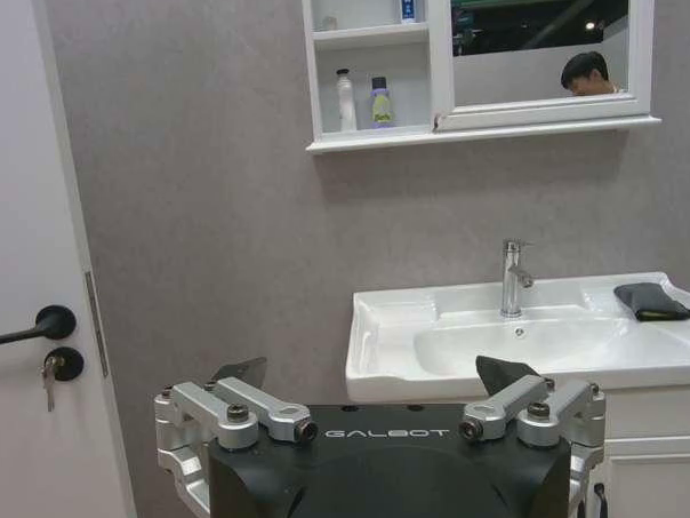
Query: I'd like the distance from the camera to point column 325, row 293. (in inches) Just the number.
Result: 24.9
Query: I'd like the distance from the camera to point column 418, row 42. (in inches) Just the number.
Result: 22.6
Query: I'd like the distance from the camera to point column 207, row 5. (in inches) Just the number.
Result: 21.9
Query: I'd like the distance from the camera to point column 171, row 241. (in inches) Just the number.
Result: 24.9
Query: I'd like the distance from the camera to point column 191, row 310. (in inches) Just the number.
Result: 25.5
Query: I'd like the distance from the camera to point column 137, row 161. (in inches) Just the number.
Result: 23.9
